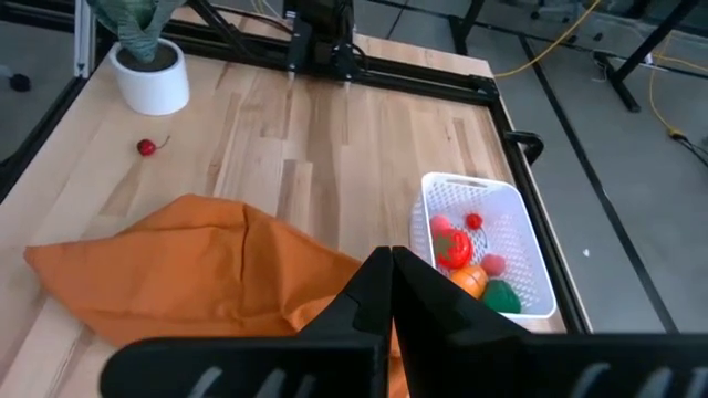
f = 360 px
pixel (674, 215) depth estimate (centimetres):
210.2
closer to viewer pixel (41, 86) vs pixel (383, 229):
pixel (383, 229)
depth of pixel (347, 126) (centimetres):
62.7
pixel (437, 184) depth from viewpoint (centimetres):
50.1
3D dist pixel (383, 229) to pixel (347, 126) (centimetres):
20.9
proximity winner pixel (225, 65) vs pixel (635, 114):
pixel (225, 65)
